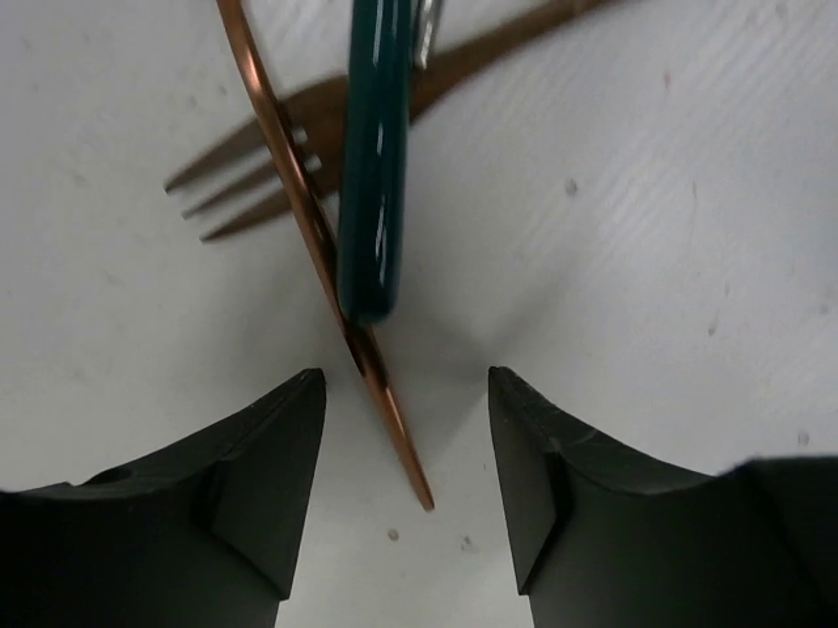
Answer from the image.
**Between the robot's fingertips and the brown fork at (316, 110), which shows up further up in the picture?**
The brown fork at (316, 110)

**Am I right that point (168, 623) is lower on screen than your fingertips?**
Yes

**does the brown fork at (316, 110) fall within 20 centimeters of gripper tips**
Yes

